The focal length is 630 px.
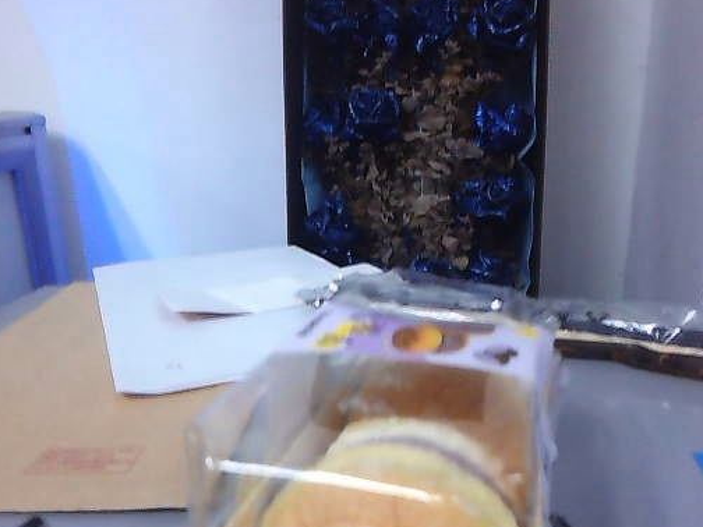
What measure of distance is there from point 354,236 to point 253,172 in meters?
0.194

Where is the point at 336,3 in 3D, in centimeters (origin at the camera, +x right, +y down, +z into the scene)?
(-1.2, -22.1, 54.6)

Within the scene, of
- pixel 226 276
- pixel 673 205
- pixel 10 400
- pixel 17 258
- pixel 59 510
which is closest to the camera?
pixel 59 510

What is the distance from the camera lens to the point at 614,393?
259 mm

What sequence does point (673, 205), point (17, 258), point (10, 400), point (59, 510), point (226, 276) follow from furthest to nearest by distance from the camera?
point (17, 258)
point (673, 205)
point (226, 276)
point (10, 400)
point (59, 510)

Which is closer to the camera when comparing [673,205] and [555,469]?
[555,469]

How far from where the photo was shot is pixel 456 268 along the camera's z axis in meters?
0.524

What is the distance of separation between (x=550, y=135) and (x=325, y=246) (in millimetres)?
261

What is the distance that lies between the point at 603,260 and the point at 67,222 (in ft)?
1.902

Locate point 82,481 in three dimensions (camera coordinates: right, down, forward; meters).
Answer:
(-0.087, 0.071, 0.205)

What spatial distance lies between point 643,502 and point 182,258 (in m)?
0.344

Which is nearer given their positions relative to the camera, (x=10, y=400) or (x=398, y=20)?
(x=10, y=400)

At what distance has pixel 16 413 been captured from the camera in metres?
0.249

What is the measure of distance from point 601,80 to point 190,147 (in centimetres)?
42.1

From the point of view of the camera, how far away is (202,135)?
26.85 inches

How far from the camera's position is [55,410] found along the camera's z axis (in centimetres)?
25.0

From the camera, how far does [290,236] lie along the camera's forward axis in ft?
1.744

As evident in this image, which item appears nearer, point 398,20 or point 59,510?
point 59,510

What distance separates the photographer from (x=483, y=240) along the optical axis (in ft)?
1.714

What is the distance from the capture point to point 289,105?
0.539 m

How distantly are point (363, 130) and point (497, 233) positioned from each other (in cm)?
14.5

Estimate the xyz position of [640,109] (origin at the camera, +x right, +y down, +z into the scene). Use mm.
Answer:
(275, -147, 608)

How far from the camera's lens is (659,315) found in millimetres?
293
